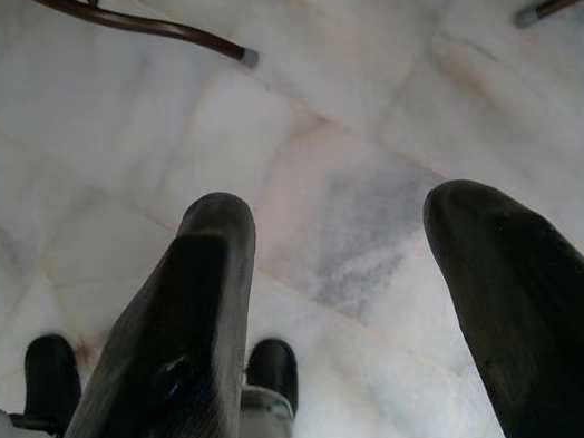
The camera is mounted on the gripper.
Please tell me the depth of the spot at pixel column 12, row 388 as seen from the camera. (in meters) Return JSON. Answer: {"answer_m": 0.651}
Compute the depth of the spot at pixel column 476, row 416 in camera coordinates. (in meters) Return JSON. Answer: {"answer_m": 0.626}
Which of the spot at pixel column 88, row 7 and the spot at pixel column 295, row 36 is at the front, depth-wise? Return JSON. Answer: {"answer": "spot at pixel column 88, row 7"}
What's the depth of the spot at pixel column 434, row 420 in this frame in meters? Return JSON. Answer: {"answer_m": 0.627}
Tell me how far into the scene the spot at pixel column 327, row 44 sits, measured from the camera. (in meters) Return JSON. Answer: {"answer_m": 0.693}
Can you estimate how far the spot at pixel column 295, row 36 is from the spot at pixel column 12, row 388 in meters? Return JSON. Answer: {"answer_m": 0.668}
What's the distance from my viewpoint to the spot at pixel column 46, row 359 in meters? Return JSON. Answer: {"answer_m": 0.618}
